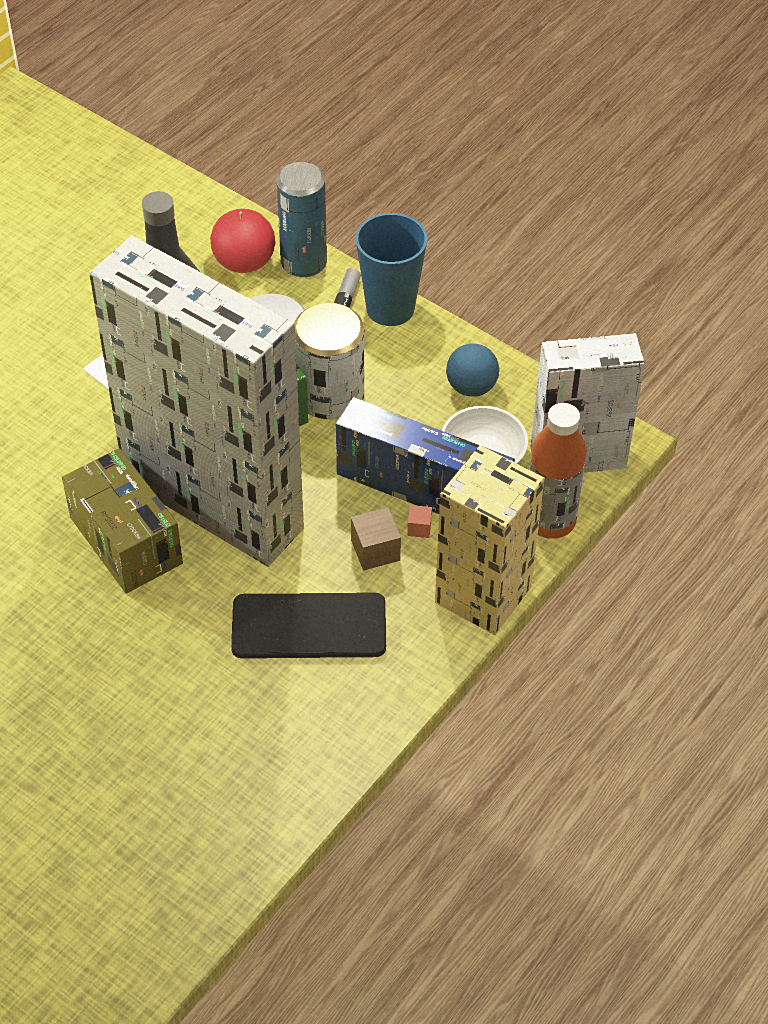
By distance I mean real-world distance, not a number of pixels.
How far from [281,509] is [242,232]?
0.394m

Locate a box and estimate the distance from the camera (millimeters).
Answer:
[594, 393], 1866 millimeters

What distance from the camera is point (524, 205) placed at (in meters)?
3.482

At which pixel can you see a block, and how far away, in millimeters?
(419, 521), 1901 millimeters

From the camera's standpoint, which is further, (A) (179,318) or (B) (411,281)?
(B) (411,281)

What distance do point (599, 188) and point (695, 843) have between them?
1.355m

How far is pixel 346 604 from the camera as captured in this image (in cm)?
185.6

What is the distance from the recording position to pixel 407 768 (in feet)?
9.075

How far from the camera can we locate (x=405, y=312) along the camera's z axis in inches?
81.85

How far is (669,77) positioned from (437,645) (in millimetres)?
2171

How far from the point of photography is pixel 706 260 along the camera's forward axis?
11.154 feet

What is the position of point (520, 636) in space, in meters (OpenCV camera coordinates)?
(0.211, 0.193, 2.907)

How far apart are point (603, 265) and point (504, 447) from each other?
1.482 m

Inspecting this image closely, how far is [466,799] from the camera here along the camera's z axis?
2.736 metres

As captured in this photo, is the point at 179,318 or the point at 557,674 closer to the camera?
the point at 179,318

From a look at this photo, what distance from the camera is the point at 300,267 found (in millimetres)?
2118

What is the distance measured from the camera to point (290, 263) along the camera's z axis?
2.119 m

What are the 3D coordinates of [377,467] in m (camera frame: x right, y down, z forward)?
(-0.007, -0.046, 1.922)

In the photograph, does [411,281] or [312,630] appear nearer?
[312,630]
